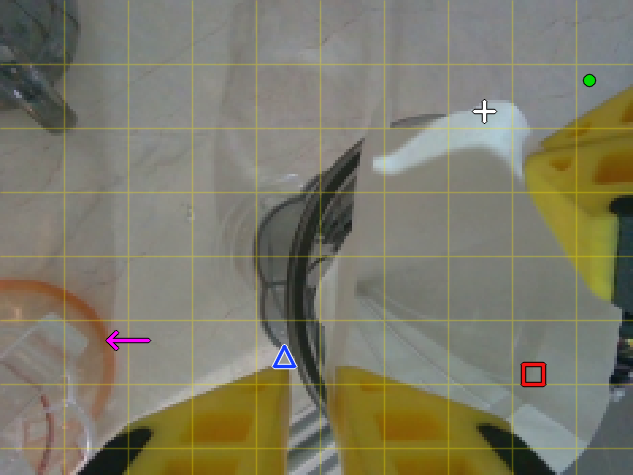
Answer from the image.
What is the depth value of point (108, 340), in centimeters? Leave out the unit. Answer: 23.6
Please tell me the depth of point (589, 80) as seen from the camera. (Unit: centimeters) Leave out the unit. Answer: 38.2
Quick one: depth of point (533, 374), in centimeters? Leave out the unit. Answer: 13.0
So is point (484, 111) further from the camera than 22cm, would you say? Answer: No.
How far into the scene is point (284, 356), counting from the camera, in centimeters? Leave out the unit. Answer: 28.0
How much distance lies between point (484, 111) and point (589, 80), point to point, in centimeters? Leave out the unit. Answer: 38.0
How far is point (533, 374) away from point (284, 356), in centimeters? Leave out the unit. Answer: 18.1
